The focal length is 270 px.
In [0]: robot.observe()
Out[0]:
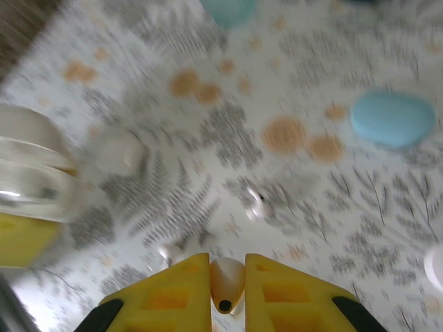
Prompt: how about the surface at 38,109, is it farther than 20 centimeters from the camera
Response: yes

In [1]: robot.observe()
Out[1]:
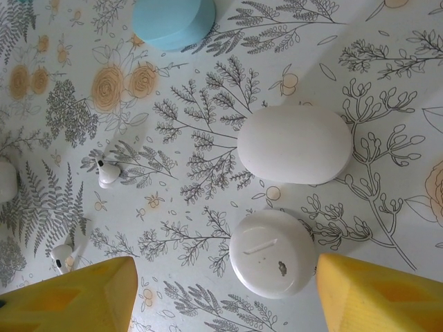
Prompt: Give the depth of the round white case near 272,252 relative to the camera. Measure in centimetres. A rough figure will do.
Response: 15

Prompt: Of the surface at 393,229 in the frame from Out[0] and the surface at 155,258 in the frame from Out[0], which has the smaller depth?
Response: surface at 393,229 in the frame from Out[0]

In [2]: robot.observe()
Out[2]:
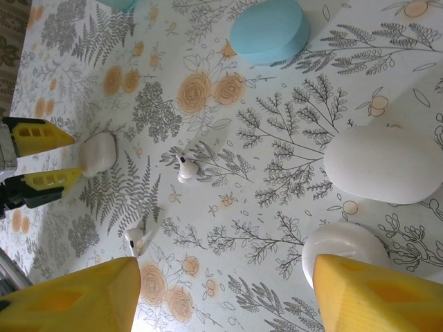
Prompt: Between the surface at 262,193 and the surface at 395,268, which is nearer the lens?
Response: surface at 395,268

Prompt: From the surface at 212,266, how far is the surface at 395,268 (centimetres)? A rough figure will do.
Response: 14

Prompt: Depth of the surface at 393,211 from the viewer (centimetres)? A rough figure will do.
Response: 16

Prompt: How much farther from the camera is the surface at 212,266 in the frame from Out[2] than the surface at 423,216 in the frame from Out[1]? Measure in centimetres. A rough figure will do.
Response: 10

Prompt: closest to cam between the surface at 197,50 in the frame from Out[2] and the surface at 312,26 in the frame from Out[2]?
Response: surface at 312,26 in the frame from Out[2]

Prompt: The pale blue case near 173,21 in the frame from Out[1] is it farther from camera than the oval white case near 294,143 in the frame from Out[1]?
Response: yes

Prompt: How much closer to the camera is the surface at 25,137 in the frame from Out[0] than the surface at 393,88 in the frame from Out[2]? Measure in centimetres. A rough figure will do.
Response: 7

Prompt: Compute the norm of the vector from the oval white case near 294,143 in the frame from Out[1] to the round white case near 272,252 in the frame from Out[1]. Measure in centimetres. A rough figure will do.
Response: 6

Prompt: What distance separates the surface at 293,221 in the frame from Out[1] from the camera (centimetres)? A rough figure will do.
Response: 15

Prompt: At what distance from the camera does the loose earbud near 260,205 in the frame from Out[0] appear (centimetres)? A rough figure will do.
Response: 24

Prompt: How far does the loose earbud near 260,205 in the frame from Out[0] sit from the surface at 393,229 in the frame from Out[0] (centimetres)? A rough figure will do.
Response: 11

